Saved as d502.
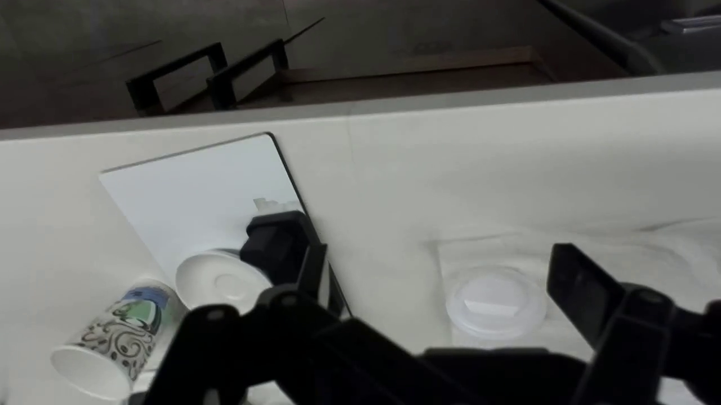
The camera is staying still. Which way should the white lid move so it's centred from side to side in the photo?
left
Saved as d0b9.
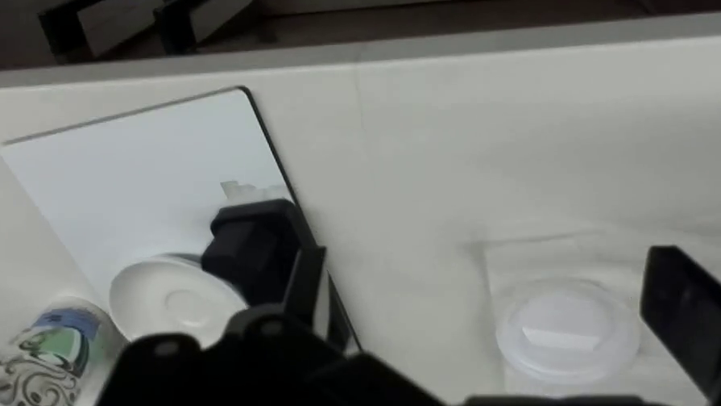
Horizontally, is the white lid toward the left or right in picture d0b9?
right
